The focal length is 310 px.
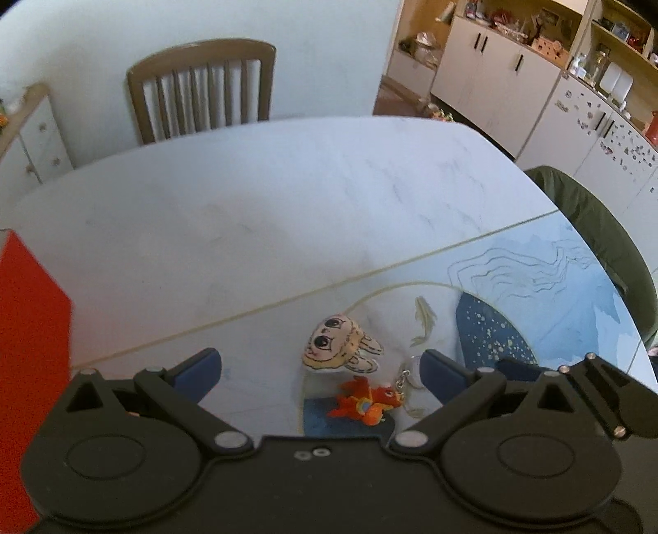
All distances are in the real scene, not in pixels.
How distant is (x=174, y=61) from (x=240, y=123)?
12.61 inches

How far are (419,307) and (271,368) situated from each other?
0.453 feet

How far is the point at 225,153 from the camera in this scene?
350mm

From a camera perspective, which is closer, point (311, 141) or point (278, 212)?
point (278, 212)

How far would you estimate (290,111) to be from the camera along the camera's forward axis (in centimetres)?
102.8

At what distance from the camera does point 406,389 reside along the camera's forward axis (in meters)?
0.22

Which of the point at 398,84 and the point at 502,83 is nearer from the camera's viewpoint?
the point at 502,83

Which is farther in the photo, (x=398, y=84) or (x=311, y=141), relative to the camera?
(x=398, y=84)

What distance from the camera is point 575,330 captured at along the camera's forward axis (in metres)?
0.28

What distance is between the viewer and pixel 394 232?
0.31m

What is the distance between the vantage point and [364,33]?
2.777 ft

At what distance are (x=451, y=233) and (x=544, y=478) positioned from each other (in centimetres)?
31.7

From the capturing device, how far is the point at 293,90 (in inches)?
37.81

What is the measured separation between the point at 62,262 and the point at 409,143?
48.7cm

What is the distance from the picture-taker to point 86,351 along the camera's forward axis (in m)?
0.20

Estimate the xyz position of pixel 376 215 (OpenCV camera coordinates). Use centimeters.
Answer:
(5.5, -7.1, 32.1)

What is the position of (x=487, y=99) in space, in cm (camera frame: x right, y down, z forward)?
(110.3, -124.5, 160.1)
